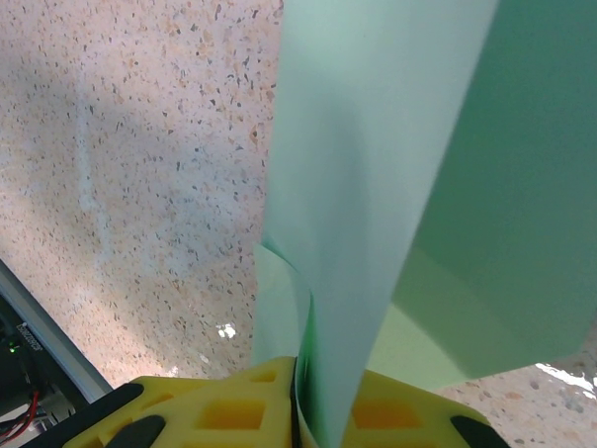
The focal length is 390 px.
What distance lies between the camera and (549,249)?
82mm

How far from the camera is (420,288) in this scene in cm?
10.1

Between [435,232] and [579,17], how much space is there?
0.05 meters

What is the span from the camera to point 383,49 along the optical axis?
9.8cm

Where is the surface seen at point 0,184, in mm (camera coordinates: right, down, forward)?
(-250, -33, 322)

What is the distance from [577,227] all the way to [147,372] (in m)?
0.23

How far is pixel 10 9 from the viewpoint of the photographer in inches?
9.05

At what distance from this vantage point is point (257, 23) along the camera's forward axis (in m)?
0.12

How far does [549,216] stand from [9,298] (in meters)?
0.48

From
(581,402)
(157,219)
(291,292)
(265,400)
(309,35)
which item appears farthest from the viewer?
(157,219)

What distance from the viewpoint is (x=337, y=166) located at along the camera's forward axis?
0.379 ft

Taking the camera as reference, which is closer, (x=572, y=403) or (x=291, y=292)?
(x=572, y=403)

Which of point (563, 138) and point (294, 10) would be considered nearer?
point (563, 138)

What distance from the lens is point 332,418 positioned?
61 millimetres

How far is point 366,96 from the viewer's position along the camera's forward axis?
0.10m

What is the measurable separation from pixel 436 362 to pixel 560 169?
59mm

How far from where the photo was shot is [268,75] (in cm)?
12.5

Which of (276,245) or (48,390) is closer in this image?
(276,245)

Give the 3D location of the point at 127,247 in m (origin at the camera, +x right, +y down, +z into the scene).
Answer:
(-0.094, 0.013, 0.211)

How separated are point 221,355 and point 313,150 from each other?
11.1cm

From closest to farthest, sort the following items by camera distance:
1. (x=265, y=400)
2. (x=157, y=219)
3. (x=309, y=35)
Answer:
1. (x=265, y=400)
2. (x=309, y=35)
3. (x=157, y=219)

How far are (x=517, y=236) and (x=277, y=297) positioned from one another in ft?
0.28

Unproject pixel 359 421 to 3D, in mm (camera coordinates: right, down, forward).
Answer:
(11, 35, 67)
